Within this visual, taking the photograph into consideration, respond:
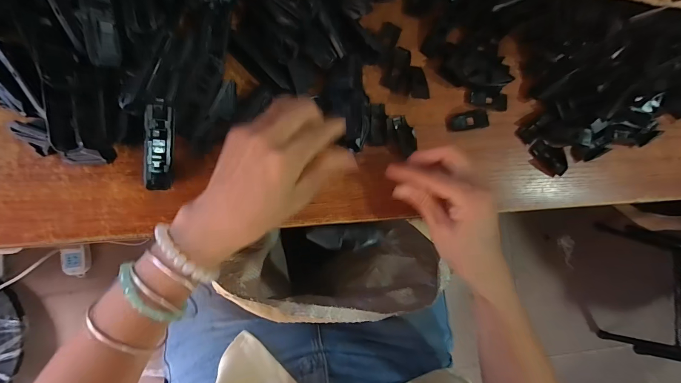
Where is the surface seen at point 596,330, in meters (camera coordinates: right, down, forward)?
(0.807, 0.438, 1.003)

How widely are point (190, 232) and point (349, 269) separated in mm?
314

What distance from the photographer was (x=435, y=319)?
43.4 centimetres

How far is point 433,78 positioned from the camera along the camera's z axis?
1.068 ft

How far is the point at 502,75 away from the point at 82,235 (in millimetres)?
409

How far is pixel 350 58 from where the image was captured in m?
0.28

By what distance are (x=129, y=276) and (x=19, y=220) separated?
12.0 centimetres

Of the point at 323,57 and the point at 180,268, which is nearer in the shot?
the point at 180,268

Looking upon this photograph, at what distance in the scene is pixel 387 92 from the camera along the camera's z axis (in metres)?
0.32

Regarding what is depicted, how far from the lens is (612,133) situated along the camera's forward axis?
35.5 cm

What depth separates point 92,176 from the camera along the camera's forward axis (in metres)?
0.27

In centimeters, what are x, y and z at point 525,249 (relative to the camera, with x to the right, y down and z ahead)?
(58.2, 18.3, 99.9)

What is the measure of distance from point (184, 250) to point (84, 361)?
0.357 ft

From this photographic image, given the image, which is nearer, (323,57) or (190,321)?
(323,57)

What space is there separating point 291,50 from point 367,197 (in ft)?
0.49

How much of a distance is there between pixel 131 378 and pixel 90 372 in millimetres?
27

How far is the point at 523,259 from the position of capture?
1.01m

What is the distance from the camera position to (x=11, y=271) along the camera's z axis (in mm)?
750

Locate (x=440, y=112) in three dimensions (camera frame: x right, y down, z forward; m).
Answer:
(0.102, -0.081, 0.324)

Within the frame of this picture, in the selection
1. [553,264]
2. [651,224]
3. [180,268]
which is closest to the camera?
[180,268]

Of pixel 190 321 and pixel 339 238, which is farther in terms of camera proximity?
pixel 190 321

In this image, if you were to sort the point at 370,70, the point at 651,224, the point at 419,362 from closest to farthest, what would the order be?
1. the point at 370,70
2. the point at 419,362
3. the point at 651,224

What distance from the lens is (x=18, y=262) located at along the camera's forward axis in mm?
759
